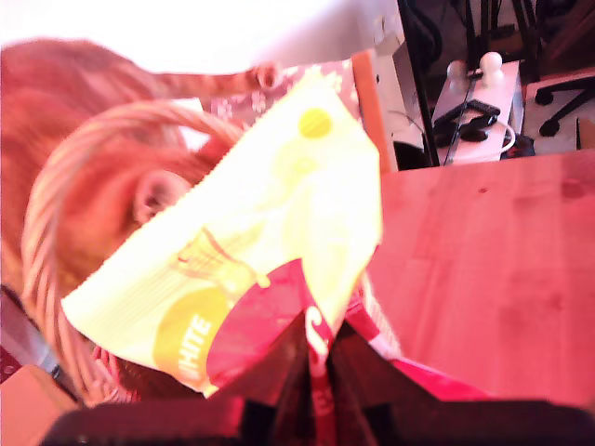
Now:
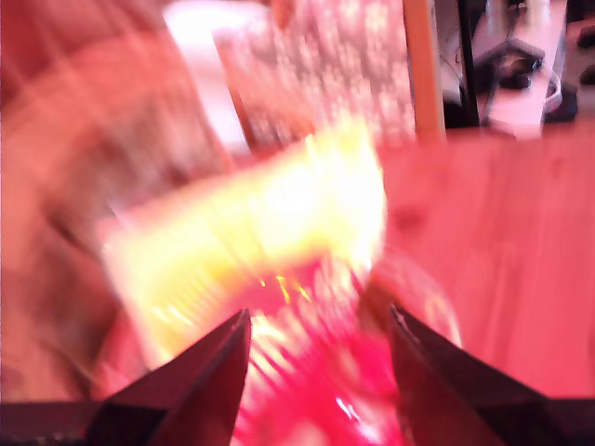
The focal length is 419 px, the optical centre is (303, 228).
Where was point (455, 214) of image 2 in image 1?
[399, 232]
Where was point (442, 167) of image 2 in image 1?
[392, 196]
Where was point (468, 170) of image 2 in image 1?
[412, 198]
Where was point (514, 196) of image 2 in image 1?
[448, 216]
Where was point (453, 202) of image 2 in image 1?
[398, 223]
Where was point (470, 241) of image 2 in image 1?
[410, 252]
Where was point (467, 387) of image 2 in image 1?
on the gripper
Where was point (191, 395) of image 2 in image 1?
on the gripper
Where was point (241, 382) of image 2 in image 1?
on the gripper
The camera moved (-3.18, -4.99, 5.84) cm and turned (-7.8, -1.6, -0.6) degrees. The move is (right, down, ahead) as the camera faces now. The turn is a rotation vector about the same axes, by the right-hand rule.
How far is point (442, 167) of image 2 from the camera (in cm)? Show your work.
In image 1: (392, 196)
Lens distortion: small
Without the rotation = (392, 196) rotated by (7.8, 1.6, 0.6) degrees = (407, 138)
Parallax in x = 407 − 442 = -35 px
Pixels from centre = 407 − 303 = 104 px
Depth = (focal length × move right − pixels from centre × move ahead) ÷ parallax = (419 × (-3.18) − 104 × 5.84) ÷ (-35) = (-1332.42 − 607.36) ÷ (-35) = -1939.78 ÷ (-35) = 55.4 cm
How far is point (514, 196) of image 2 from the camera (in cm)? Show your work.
In image 1: (448, 216)
Lens distortion: small
Without the rotation = (448, 216) rotated by (7.8, 1.6, 0.6) degrees = (464, 160)
Parallax in x = 464 − 514 = -50 px
Pixels from centre = 464 − 303 = 161 px
Depth = (focal length × move right − pixels from centre × move ahead) ÷ parallax = (419 × (-3.18) − 161 × 5.84) ÷ (-50) = (-1332.42 − 940.24) ÷ (-50) = -2272.66 ÷ (-50) = 45.5 cm
